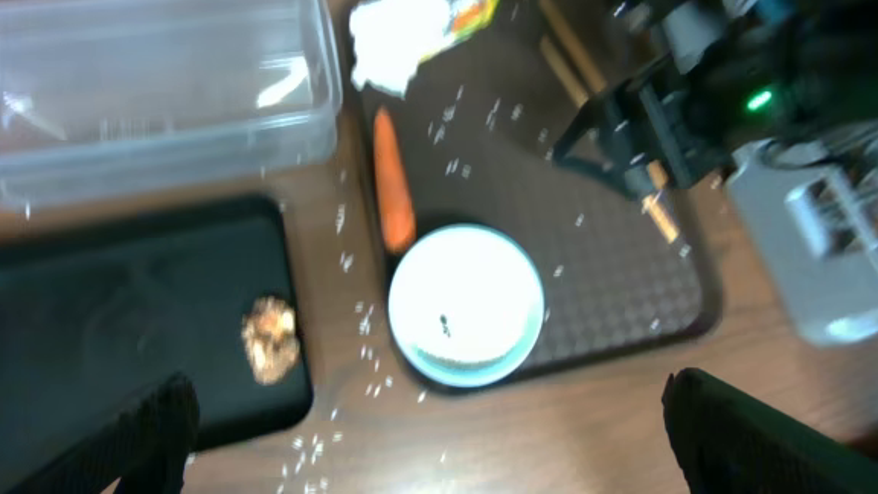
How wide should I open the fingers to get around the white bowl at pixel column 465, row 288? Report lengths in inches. 4.7
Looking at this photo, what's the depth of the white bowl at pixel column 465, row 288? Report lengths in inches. 16.4
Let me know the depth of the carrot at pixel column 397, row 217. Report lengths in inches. 16.4
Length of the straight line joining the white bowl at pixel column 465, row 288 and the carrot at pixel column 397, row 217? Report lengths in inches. 3.3
